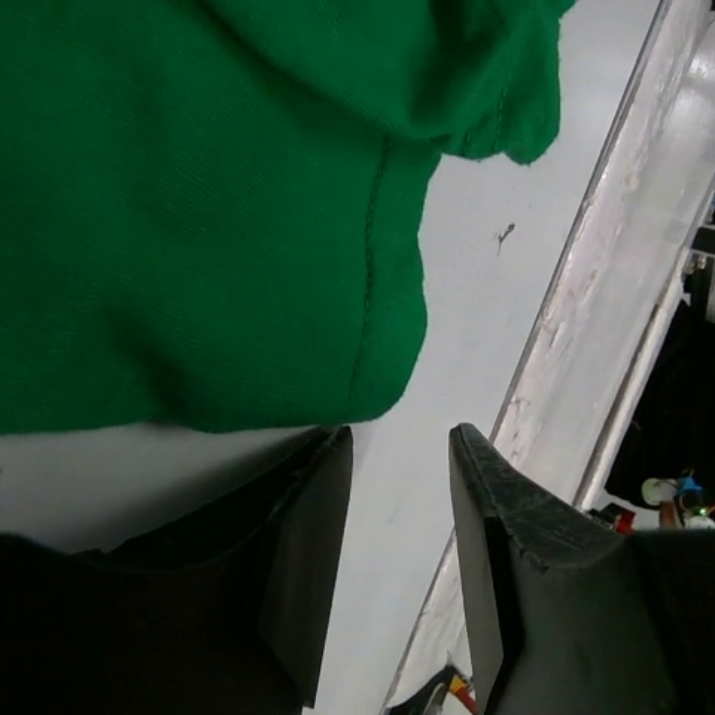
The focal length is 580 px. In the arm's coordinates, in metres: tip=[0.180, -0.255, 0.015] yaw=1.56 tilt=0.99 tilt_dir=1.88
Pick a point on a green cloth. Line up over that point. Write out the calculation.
Green cloth: pixel (179, 185)
Where the gripper would land: (358, 414)
Error right in the picture: about -0.044 m
Error up in the picture: about 0.077 m
Picture right, in the arm's axes = (cos(yaw), sin(yaw)) = (cos(1.56), sin(1.56)) = (0.011, 1.000)
Picture up, in the arm's axes = (-sin(yaw), cos(yaw)) = (-1.000, 0.011)
Move = error right * picture right + error up * picture up = -0.044 * (0.011, 1.000) + 0.077 * (-1.000, 0.011) = (-0.077, -0.043) m
New position = tip + move = (0.180, -0.255) + (-0.077, -0.043) = (0.103, -0.298) m
Distance to move = sqrt((-0.077)^2 + (-0.043)^2) = 0.088 m
Lined up before moving (within 0.02 m)? 0.088 >= 0.02, so no
